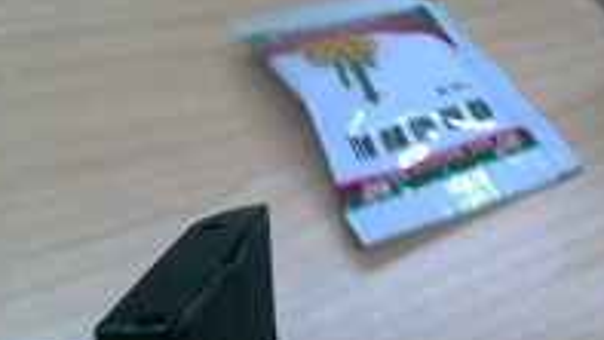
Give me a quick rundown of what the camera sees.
A shiny, mostly white packet with green and magenta bands, a yellow flower picture and dark printed characters lies on a light wood-grain surface at upper right. A black angled part, probably the gripper's finger, pokes in from the bottom left. The image is a bit blurry.
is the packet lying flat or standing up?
lying flat
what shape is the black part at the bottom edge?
It's a blocky wedge with a slanted top that comes to a point at the upper right.
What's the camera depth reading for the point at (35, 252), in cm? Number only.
16.3
